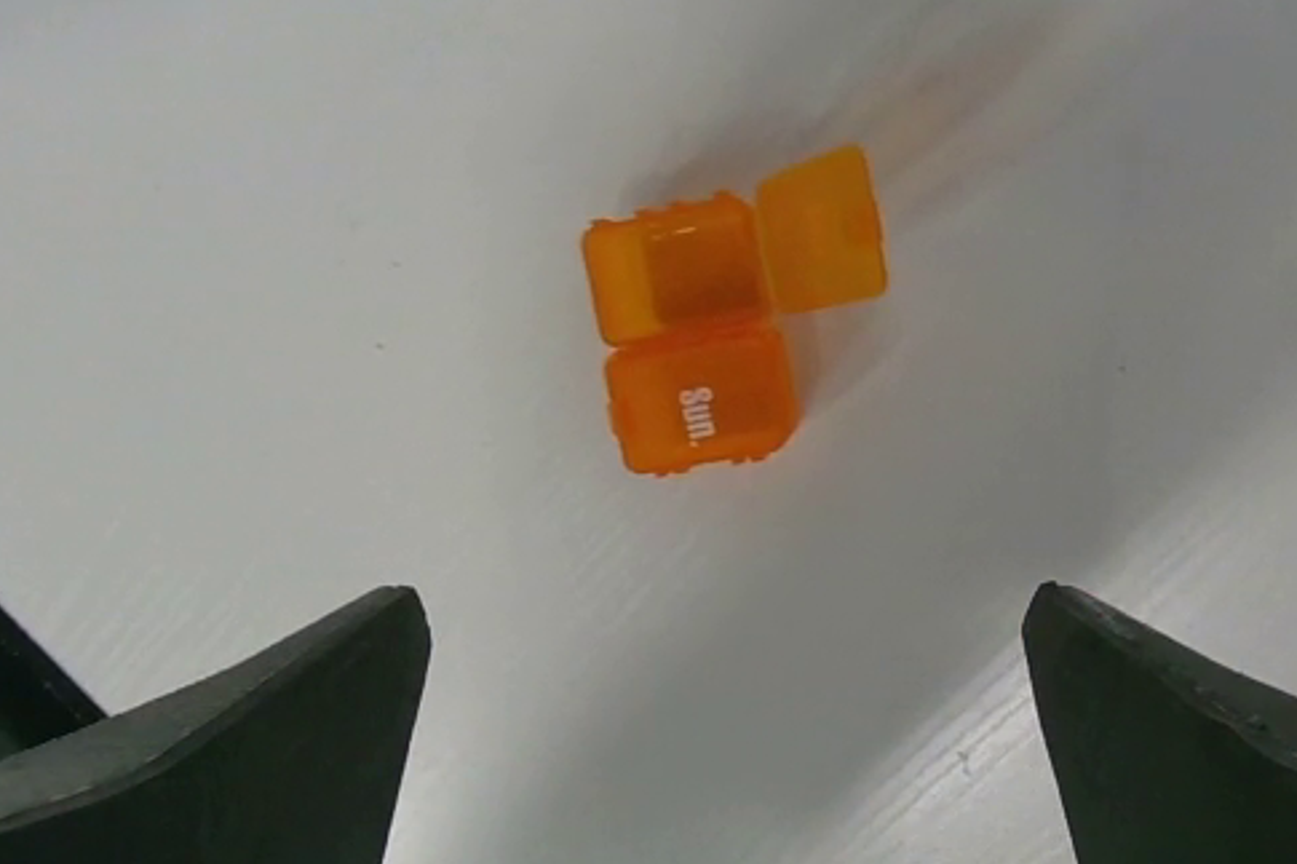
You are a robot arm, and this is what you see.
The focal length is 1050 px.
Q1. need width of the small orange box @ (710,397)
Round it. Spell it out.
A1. Three centimetres.

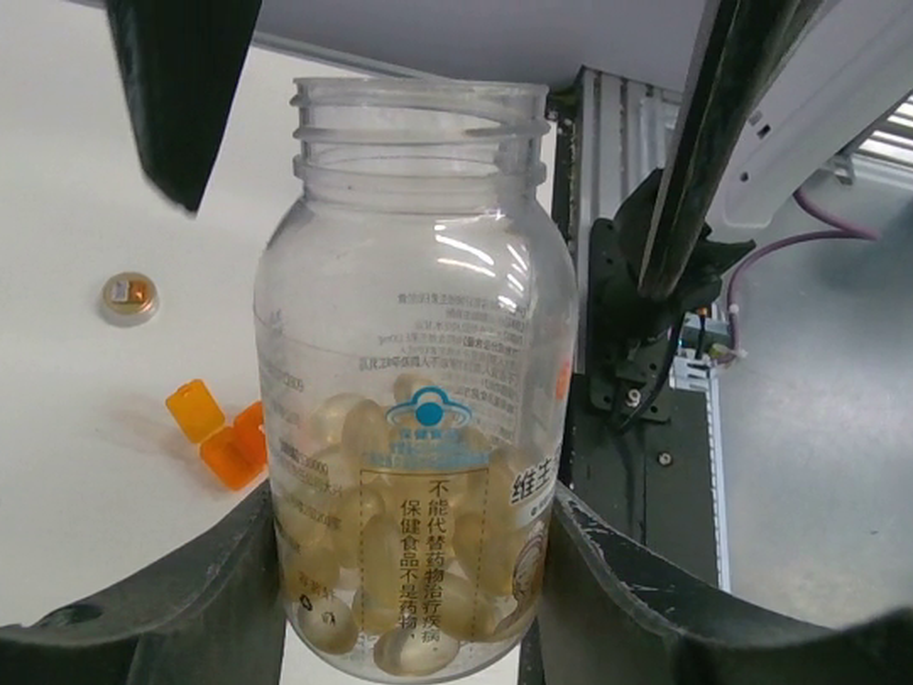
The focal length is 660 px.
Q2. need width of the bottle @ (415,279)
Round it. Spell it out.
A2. Five centimetres.

